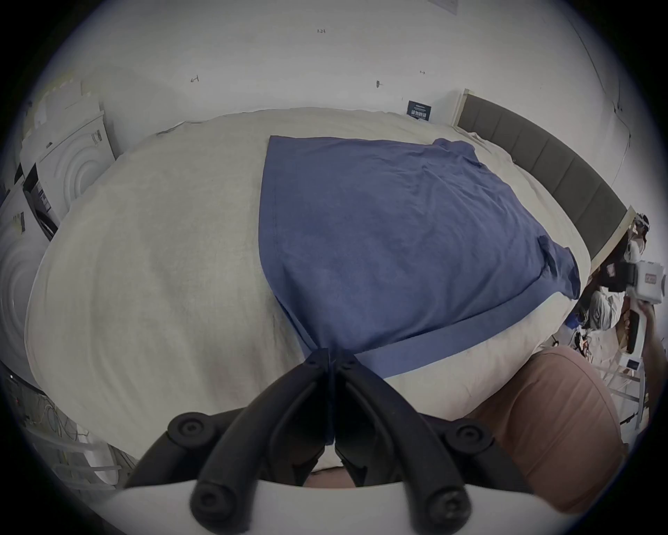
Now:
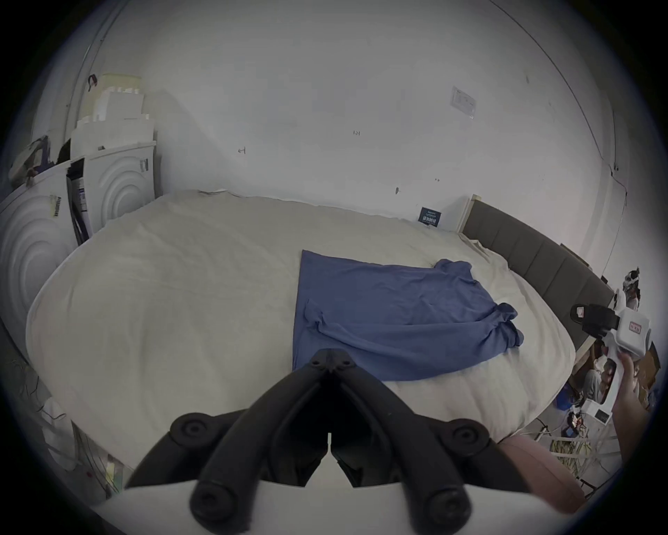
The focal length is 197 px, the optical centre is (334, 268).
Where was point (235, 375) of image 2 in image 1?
[186, 280]
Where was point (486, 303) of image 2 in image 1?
[499, 184]
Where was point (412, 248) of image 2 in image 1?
[404, 131]
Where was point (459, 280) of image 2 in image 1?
[463, 159]
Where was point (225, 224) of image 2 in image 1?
[183, 144]
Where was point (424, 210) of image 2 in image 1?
[411, 104]
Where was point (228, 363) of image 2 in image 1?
[178, 268]
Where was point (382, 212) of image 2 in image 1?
[364, 108]
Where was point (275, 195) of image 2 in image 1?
[240, 111]
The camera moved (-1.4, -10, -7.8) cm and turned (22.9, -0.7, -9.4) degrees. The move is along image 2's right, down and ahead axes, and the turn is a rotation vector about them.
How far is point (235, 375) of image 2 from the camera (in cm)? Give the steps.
In image 1: (186, 280)
Lens distortion: too large to triangulate
Depth by eye: about 23.3 cm
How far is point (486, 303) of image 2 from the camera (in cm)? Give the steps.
In image 1: (499, 184)
Lens distortion: too large to triangulate
Depth by eye: about 49.6 cm
